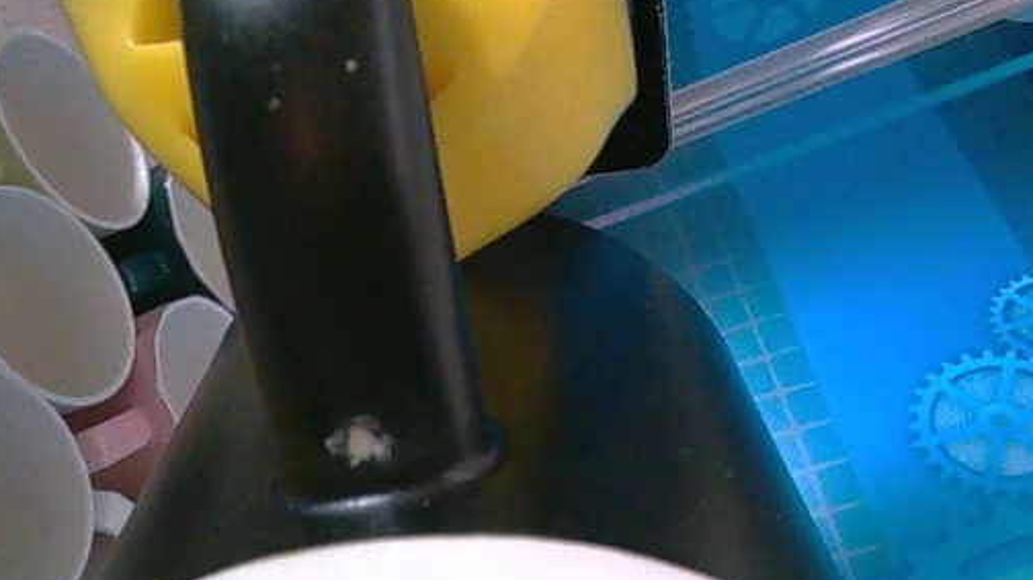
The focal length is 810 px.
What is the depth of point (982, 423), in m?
0.63
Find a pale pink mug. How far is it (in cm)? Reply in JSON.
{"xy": [177, 335], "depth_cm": 34.5}
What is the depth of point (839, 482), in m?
0.65
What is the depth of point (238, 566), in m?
0.06
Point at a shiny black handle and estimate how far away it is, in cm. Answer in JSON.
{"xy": [296, 7], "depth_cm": 5.1}
